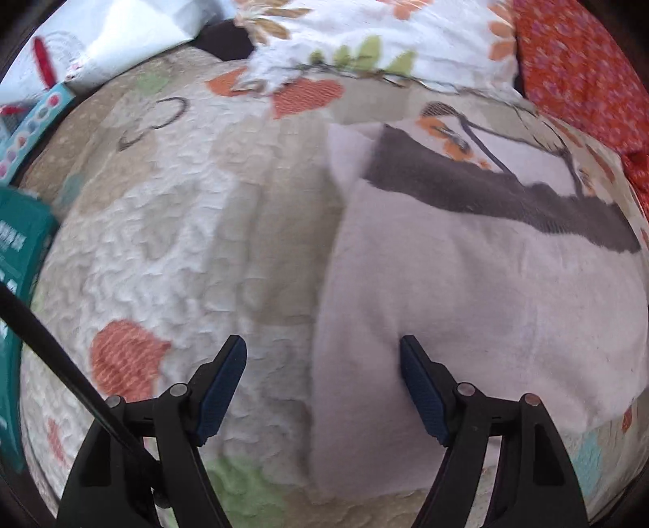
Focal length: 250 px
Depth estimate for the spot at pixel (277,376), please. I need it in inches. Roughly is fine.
Around 5 in
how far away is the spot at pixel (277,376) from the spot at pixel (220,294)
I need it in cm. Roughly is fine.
Around 6 cm
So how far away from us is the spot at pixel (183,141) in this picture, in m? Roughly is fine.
Around 0.20 m
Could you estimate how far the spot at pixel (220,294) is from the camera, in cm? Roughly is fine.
Around 14 cm
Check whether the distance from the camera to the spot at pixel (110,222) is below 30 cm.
Yes
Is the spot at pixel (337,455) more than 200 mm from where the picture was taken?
No
